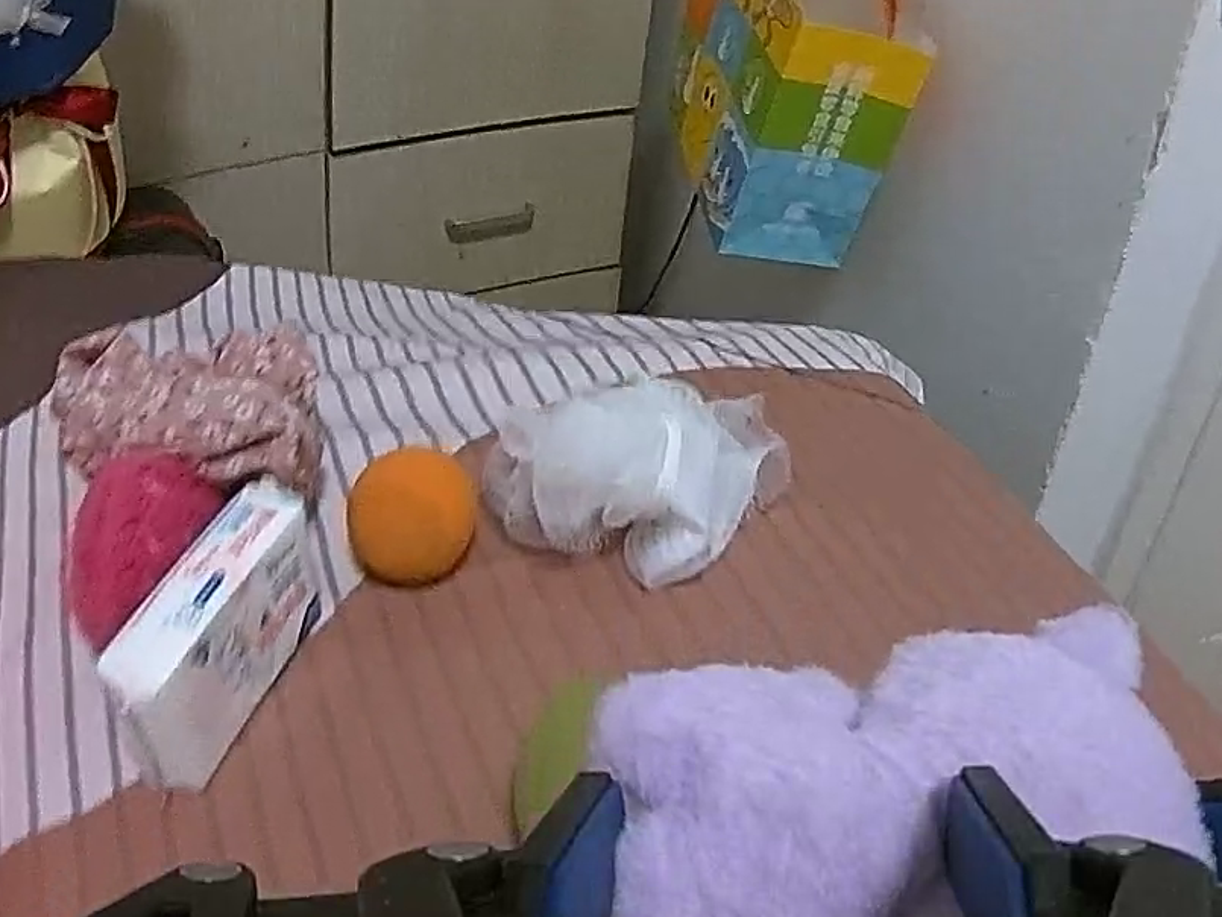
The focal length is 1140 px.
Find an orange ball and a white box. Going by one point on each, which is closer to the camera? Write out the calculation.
Orange ball: pixel (413, 519), depth ≈ 32.4 cm
White box: pixel (216, 641), depth ≈ 26.1 cm
Comparison: 26.1 < 32.4
Closer: white box
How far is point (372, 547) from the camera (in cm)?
32.4
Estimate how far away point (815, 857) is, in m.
0.147
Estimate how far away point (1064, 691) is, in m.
0.171
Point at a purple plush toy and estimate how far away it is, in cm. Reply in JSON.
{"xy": [846, 816], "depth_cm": 14.8}
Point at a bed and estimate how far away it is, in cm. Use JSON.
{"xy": [891, 512], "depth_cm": 41.8}
